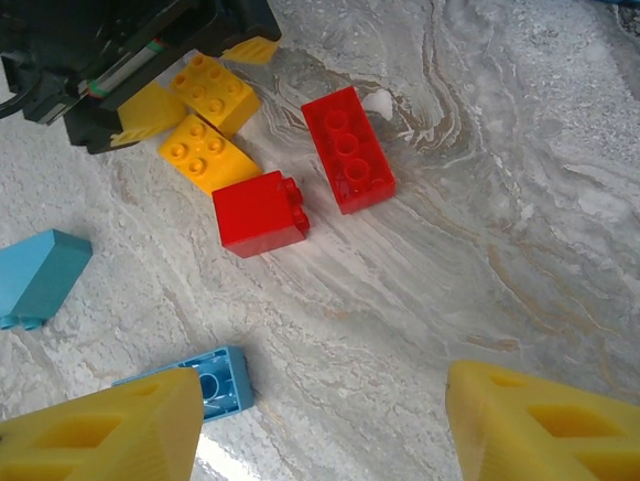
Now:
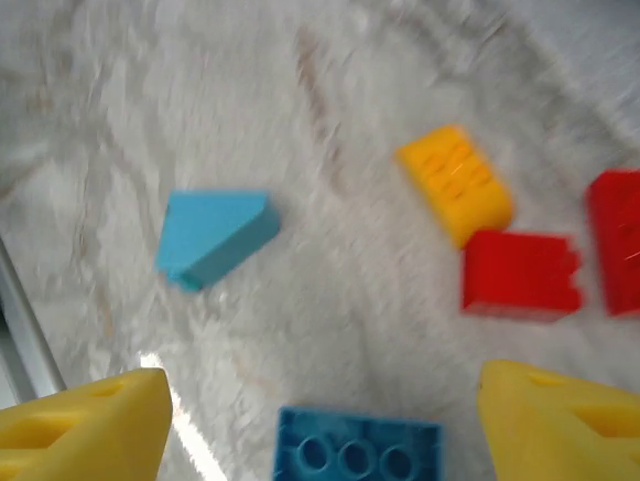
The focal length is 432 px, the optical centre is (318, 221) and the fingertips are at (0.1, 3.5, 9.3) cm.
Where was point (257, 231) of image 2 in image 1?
[64, 260]
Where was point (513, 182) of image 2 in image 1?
[256, 137]
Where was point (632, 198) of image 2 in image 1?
[327, 117]
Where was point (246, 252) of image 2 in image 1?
[70, 279]
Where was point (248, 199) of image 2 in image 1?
[41, 238]
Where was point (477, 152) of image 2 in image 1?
[210, 129]
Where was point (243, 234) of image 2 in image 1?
[51, 267]
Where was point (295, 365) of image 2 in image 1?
[134, 349]
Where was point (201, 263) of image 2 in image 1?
[22, 303]
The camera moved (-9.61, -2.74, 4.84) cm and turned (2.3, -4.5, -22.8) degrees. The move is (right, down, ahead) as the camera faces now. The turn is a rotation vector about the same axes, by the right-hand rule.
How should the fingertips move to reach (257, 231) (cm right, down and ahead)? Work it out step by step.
Match in image 1: (64, 260)
Lens distortion: small
Without the rotation = (64, 260) rotated by (-2.3, 4.5, 22.8) degrees = (108, 184)
Shift in x = 108 − 257 = -149 px
Pixels from centre = 108 − 318 = -210 px
Depth = (focal length × move right − pixels from centre × move ahead) / shift = (432 × (-9.61) − (-210) × 4.84) / (-149) = (-4151.52 − (-1016.4)) / (-149) = -3135.12 / (-149) = 21.0 cm
Right of the camera = (x − centre x) × depth / focal length = (257 − 318) × 21.0 / 432 = -3.0 cm
Down from the camera = (y − centre y) × depth / focal length = (231 − 221) × 21.0 / 432 = 0.5 cm
From the fingertips = (right, down, depth) − fingertips = (-3.0, 0.5, 21.0) − (0.1, 3.5, 9.3) = (-3.1, -3.0, 11.7) cm
Between the fingers? no
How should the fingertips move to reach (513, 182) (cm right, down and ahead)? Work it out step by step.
Match in image 1: (256, 137)
Lens distortion: small
Without the rotation = (256, 137) rotated by (-2.3, 4.5, 22.8) degrees = (323, 144)
Shift in x = 323 − 513 = -190 px
Pixels from centre = 323 − 318 = 5 px
Depth = (focal length × move right − pixels from centre × move ahead) / shift = (432 × (-9.61) − 5 × 4.84) / (-190) = (-4151.52 − 24.2) / (-190) = -4175.72 / (-190) = 22.0 cm
Right of the camera = (x − centre x) × depth / focal length = (513 − 318) × 22.0 / 432 = 9.9 cm
Down from the camera = (y − centre y) × depth / focal length = (182 − 221) × 22.0 / 432 = -2.0 cm
From the fingertips = (right, down, depth) − fingertips = (9.9, -2.0, 22.0) − (0.1, 3.5, 9.3) = (9.8, -5.5, 12.7) cm
Between the fingers? no
